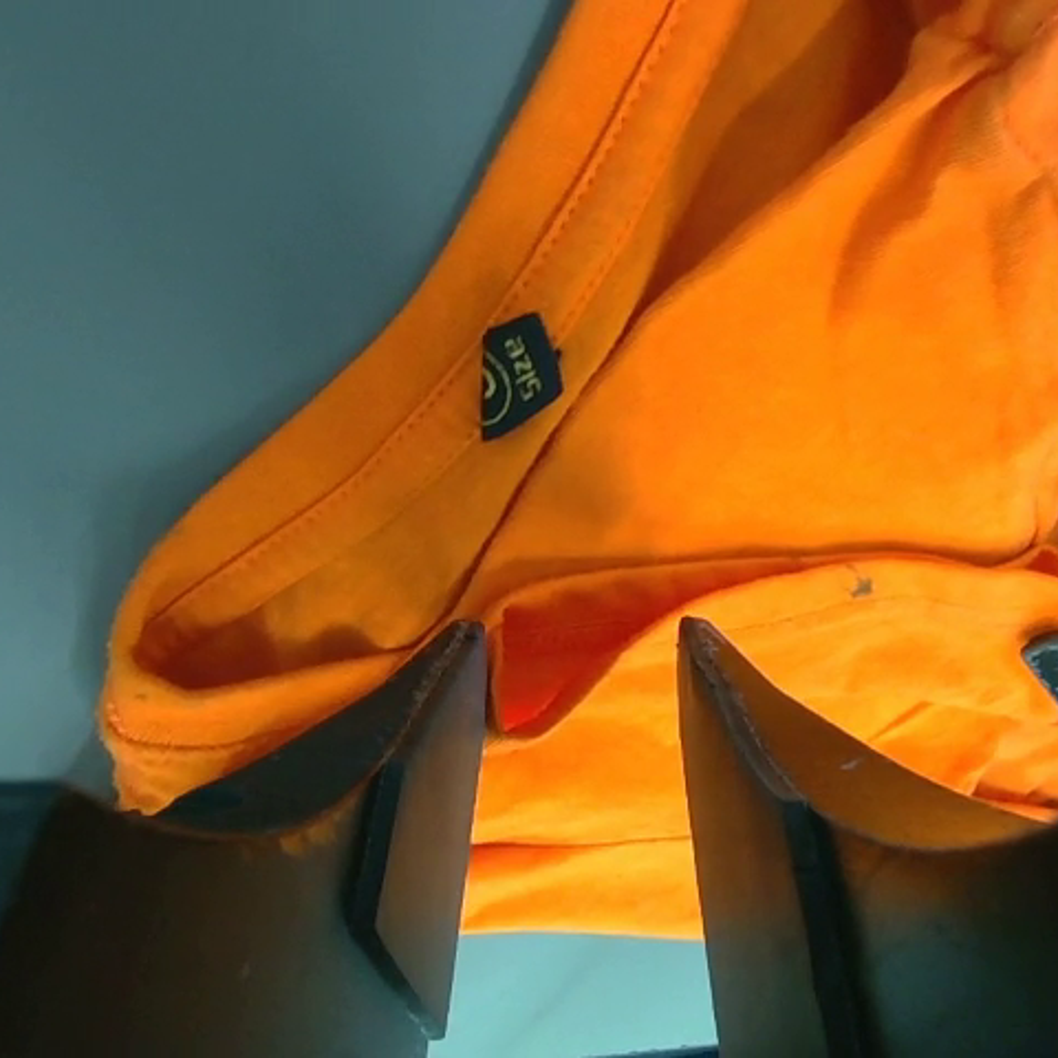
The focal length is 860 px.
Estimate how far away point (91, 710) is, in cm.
15.2
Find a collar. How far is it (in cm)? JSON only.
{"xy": [580, 662], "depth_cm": 17.1}
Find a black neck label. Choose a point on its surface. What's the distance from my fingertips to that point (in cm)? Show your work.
Where the fingertips would meet: at (578, 641), depth ≈ 14.9 cm
Black neck label: at (519, 375), depth ≈ 12.5 cm
Ahead = object depth − fingertip depth = 12.5 − 14.9 = -2.4 cm
Right of the fingertips ≈ -0.9 cm
Down from the fingertips ≈ -4.2 cm
Total distance = √(ahead² + right² + down²) = √((-2.4)² + (-0.9)² + (-4.2)²) = 4.9 cm
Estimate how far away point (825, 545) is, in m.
0.180
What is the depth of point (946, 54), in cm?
10.2
